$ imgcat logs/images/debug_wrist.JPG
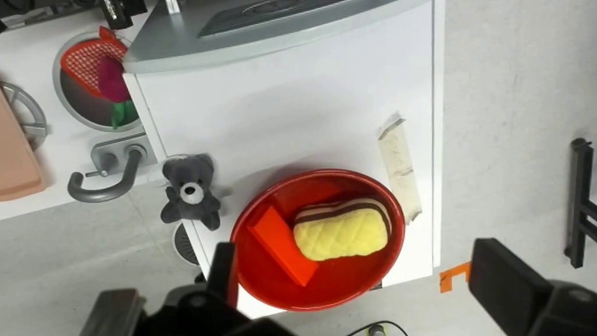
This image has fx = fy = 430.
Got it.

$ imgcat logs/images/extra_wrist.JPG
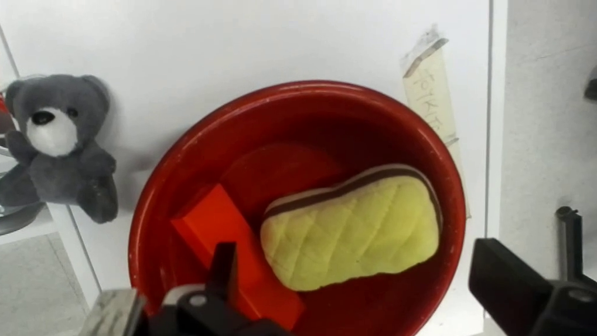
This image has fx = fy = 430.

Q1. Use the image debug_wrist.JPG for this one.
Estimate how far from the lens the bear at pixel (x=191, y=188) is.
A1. ~35.6cm

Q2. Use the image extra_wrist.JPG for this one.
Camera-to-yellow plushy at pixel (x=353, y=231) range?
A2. ~19.6cm

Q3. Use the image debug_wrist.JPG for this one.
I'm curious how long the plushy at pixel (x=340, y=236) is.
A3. ~8.8cm

